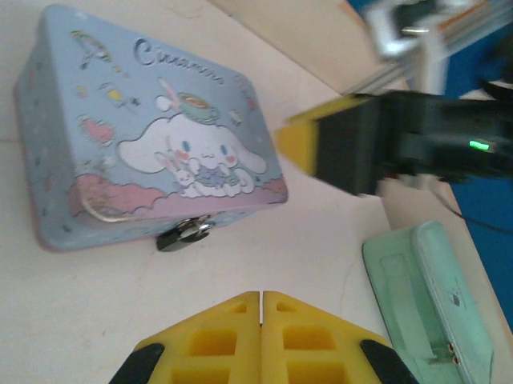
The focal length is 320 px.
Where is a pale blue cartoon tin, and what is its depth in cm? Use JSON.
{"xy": [147, 138], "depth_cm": 18.6}
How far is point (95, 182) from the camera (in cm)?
15.2
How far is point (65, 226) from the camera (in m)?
0.164
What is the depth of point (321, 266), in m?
0.414
